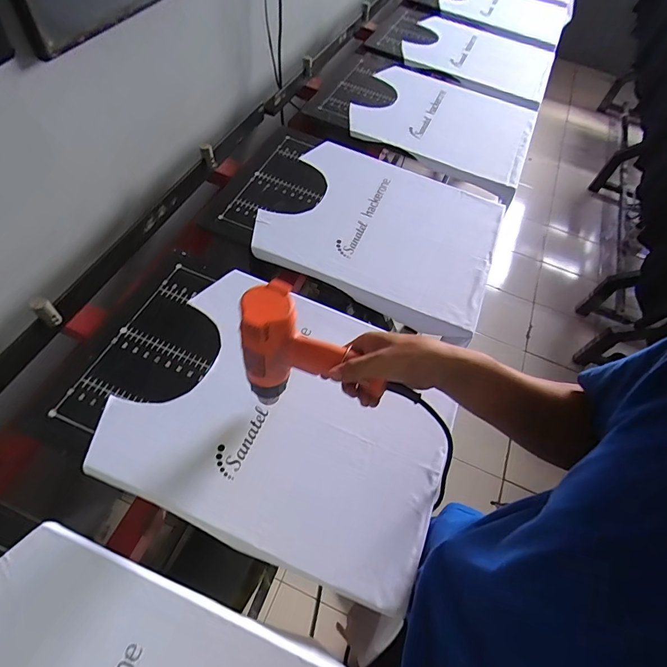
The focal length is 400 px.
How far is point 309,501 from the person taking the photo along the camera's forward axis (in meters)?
0.56

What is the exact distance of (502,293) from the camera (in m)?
2.12

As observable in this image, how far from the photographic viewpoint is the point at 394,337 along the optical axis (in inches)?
17.16

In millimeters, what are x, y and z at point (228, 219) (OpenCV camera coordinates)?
(-223, -243, 849)

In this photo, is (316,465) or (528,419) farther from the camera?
(316,465)

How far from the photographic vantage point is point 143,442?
1.882ft

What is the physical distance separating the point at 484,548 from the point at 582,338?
6.594 ft

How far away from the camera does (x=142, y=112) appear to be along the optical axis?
90.7 cm

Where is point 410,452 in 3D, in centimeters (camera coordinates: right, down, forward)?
(11.9, 18.5, 61.7)

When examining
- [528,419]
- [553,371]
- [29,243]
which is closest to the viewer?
[528,419]

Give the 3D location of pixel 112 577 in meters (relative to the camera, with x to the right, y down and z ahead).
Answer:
(-0.272, 0.300, 0.490)

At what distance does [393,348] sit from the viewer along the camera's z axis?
1.365 ft

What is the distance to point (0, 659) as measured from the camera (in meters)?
0.45

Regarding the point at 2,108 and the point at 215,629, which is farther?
the point at 2,108

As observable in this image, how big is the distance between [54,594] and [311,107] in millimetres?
1126

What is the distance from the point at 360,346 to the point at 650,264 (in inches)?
50.94

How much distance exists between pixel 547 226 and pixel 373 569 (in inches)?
103.58

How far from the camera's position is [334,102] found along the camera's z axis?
3.782 ft

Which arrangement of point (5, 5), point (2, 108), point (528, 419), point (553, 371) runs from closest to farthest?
point (528, 419), point (5, 5), point (2, 108), point (553, 371)

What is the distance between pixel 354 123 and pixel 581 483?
106.0 centimetres

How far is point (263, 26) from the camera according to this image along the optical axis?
1.03 metres

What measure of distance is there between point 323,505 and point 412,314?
1.301 feet

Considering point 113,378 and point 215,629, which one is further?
point 113,378
